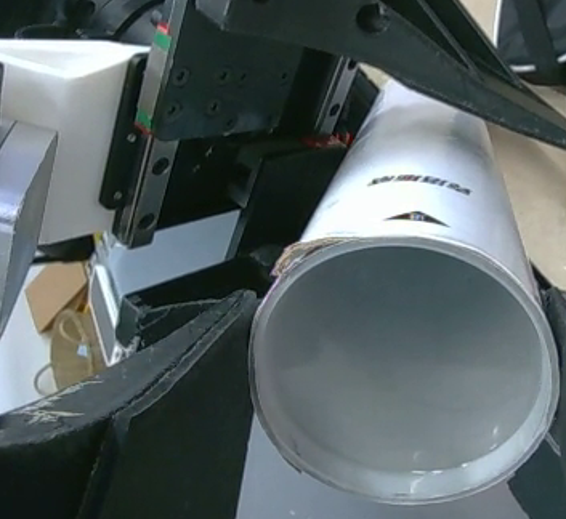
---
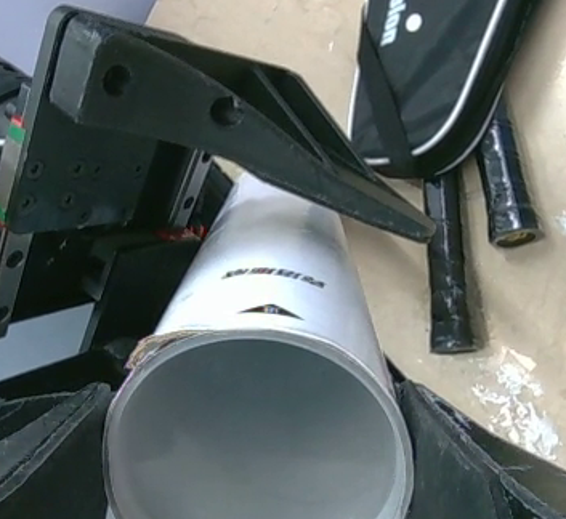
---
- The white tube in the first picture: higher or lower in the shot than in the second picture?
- higher
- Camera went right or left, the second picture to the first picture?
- left
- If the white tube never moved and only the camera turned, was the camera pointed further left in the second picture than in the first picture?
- no
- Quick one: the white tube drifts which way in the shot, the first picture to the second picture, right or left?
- left
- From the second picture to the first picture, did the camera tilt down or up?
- down
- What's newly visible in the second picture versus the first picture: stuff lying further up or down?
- up
